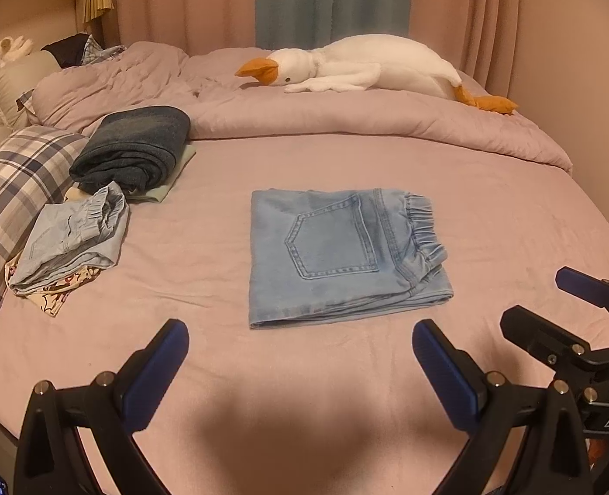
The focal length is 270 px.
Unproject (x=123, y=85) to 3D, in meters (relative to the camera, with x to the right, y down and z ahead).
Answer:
(-0.596, -0.532, 0.618)

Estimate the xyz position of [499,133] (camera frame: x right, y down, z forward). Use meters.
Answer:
(0.540, -0.314, 0.551)

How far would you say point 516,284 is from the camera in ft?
0.961

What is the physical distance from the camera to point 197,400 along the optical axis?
0.208 metres

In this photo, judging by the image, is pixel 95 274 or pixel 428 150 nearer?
pixel 95 274

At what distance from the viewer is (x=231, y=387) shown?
8.65 inches

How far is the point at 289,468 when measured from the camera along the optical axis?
0.169 m

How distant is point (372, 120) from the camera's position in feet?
1.782

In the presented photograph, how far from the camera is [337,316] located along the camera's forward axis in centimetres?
27.3

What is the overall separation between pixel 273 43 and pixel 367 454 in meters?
1.425

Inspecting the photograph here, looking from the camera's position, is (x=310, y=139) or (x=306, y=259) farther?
(x=310, y=139)

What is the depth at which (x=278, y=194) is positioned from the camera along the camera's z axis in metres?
0.355

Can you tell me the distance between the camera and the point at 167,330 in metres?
0.098

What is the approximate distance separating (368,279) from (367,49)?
0.700 meters

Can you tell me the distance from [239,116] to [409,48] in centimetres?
55.6

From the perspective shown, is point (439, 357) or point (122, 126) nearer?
point (439, 357)

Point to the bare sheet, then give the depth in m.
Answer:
(500, 231), 0.365 m

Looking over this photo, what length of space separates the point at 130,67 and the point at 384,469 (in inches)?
47.62
